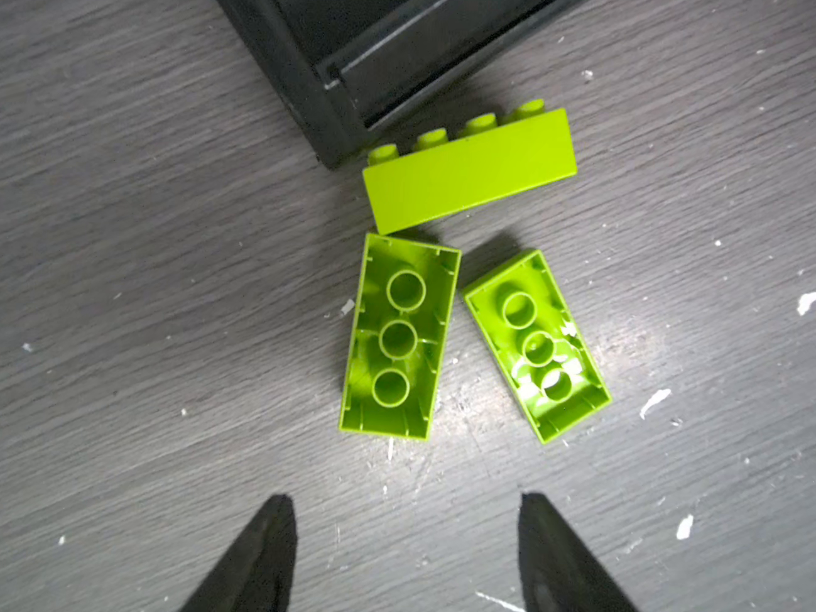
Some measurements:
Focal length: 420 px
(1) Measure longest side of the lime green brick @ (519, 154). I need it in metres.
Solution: ~0.063 metres.
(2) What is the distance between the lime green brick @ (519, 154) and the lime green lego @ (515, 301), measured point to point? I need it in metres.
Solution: ~0.054 metres.
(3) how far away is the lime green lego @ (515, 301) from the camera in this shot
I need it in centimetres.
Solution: ~15.8 centimetres.
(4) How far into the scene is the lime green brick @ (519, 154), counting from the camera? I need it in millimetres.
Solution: ~126 millimetres.
